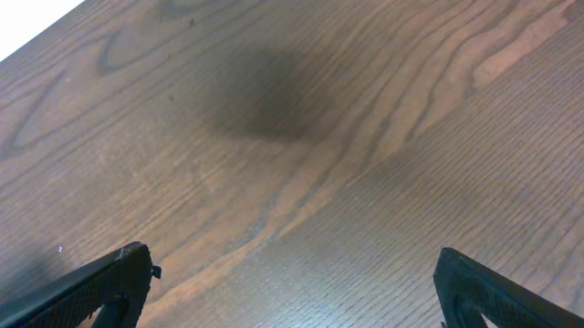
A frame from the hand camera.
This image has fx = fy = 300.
> Let me know the depth of pixel (202,46).
I'd estimate 30.9cm.
> the camera and pixel (379,78) less than 47cm apart?
yes
> Does pixel (307,147) appear closer to the camera than pixel (41,25) in this picture?
yes
> Next, the distance between pixel (379,78) and pixel (98,303).
Around 26.9cm, point to point.
> How far is pixel (570,179) from where the picture was taken?
24.1cm, roughly.
> How far is pixel (121,46) from me, looking through this camera?
Maybe 32.2cm.
> Estimate how far pixel (41,25) lies from pixel (121,46) in the physical scene.
About 10.5cm, straight-line.
